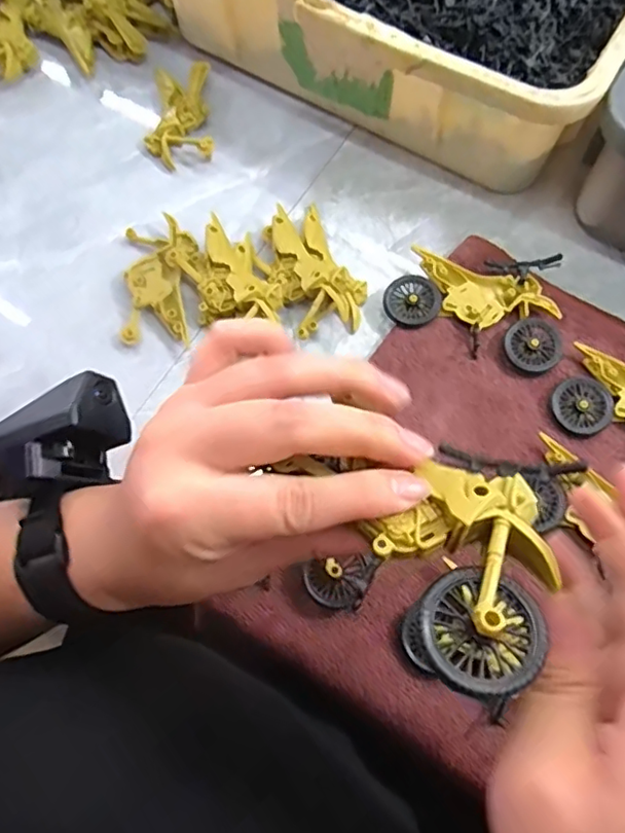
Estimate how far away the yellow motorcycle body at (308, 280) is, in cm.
41.8
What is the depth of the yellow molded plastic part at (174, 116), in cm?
47.6
